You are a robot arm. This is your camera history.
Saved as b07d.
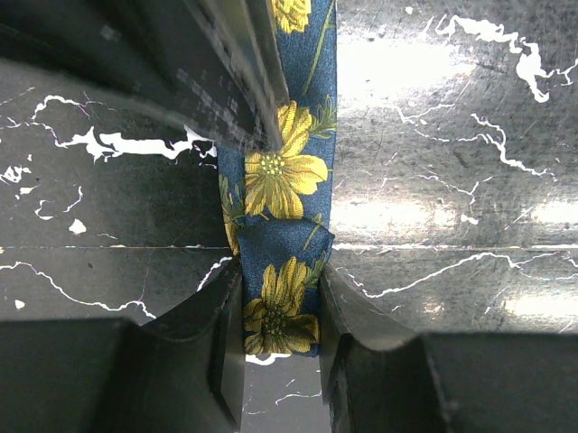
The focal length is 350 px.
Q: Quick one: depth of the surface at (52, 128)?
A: 130 mm
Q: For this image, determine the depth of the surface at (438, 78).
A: 132 mm
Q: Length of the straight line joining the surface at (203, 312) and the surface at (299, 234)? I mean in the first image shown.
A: 52 mm
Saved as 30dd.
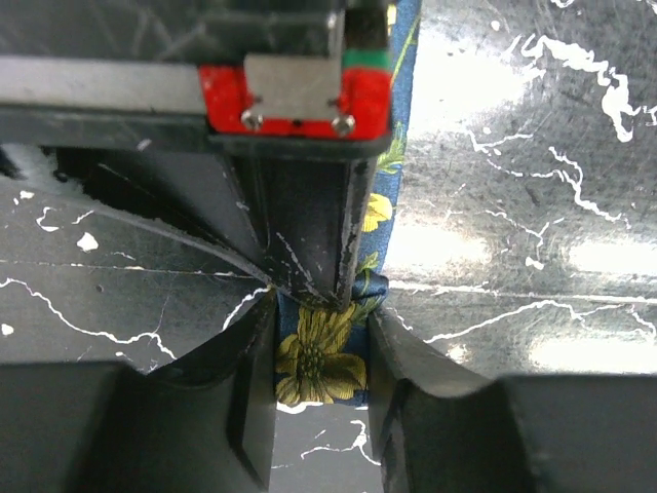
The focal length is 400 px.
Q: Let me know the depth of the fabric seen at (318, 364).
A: 126 mm
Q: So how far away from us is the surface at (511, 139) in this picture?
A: 138 mm
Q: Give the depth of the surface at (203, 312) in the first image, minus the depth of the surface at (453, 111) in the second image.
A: -48 mm
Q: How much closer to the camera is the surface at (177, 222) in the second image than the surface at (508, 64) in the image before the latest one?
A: 39 mm
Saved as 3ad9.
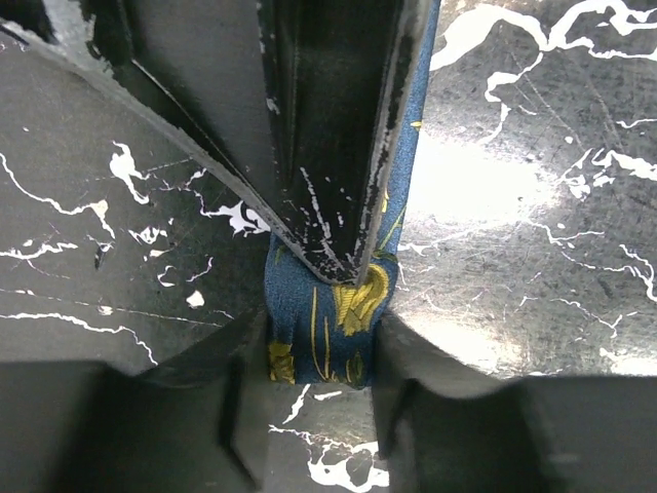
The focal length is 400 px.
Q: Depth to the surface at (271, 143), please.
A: 84 mm
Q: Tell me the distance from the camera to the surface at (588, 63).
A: 142 mm
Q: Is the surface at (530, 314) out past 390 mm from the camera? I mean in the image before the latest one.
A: no
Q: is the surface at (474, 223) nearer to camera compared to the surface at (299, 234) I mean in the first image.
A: no
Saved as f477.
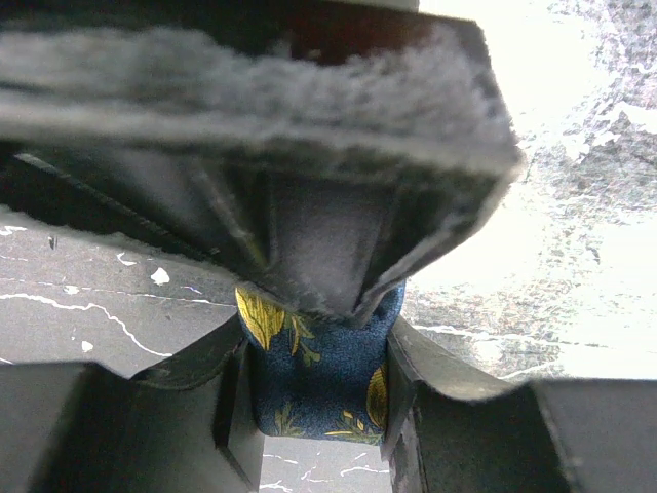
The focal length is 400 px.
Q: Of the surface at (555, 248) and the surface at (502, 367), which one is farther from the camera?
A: the surface at (502, 367)
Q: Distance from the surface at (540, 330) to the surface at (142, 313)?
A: 158 mm
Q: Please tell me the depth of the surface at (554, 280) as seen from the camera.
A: 150 mm
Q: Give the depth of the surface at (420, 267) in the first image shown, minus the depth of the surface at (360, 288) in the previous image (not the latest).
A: 44 mm
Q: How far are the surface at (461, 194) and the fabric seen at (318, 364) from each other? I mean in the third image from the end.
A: 78 mm
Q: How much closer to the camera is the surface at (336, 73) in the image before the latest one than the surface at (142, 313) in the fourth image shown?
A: 87 mm
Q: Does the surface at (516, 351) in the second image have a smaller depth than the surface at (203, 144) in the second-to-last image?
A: no
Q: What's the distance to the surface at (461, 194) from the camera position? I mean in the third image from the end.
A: 144 mm
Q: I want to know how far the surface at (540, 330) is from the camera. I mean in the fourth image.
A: 159 mm
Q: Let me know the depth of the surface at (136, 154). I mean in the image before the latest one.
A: 146 mm
